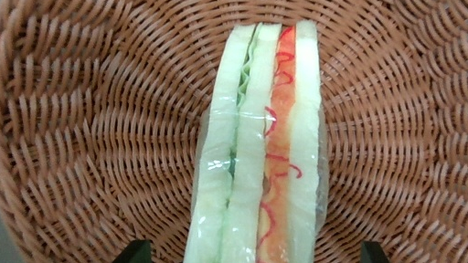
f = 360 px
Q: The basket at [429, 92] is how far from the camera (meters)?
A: 0.22 m
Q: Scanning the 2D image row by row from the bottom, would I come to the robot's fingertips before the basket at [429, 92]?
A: yes
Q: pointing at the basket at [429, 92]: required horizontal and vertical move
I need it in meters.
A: right 0.10 m, up 0.07 m
